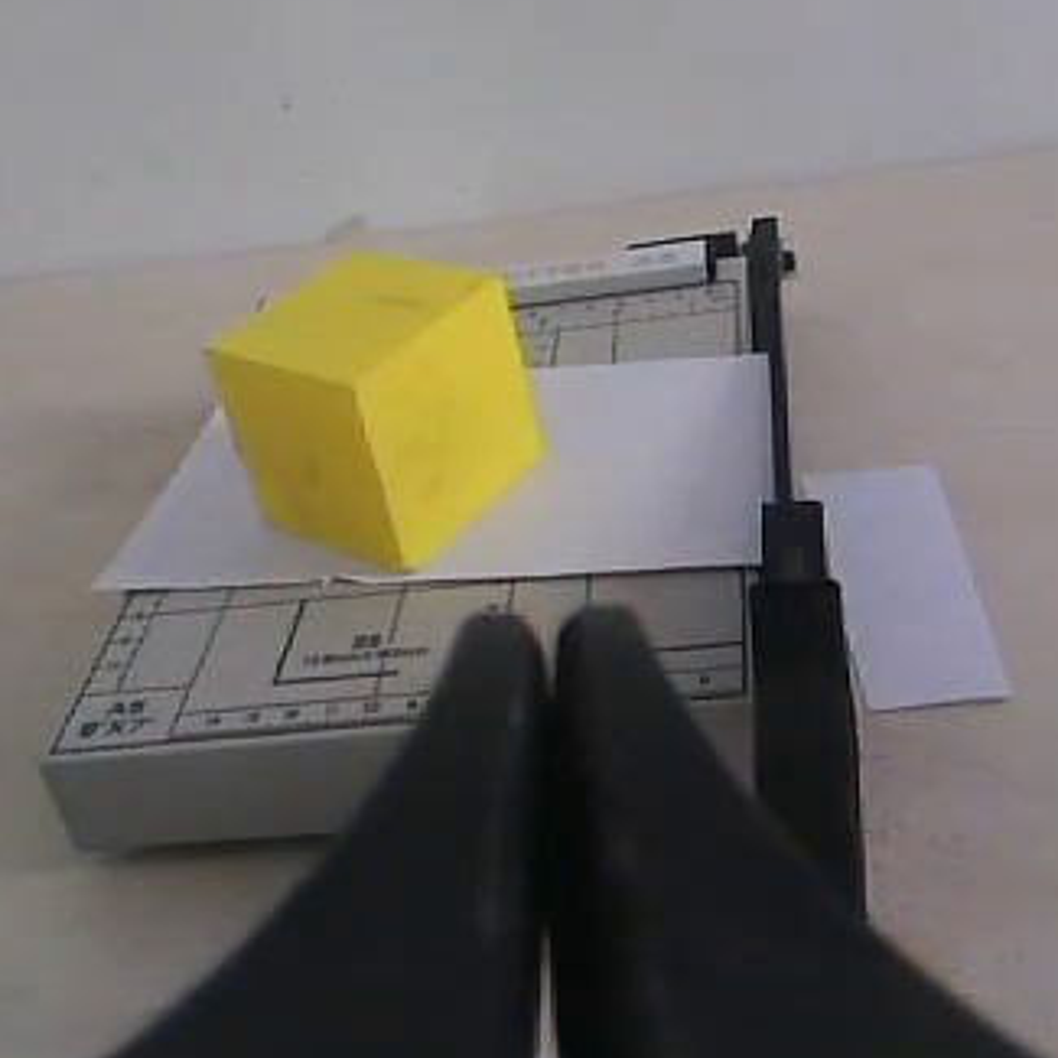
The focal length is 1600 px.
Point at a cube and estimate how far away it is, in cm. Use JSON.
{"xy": [375, 389], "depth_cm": 41.2}
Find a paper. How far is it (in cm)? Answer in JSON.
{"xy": [649, 480], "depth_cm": 45.3}
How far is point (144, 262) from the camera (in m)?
0.760
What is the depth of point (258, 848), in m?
0.408
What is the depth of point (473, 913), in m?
0.078
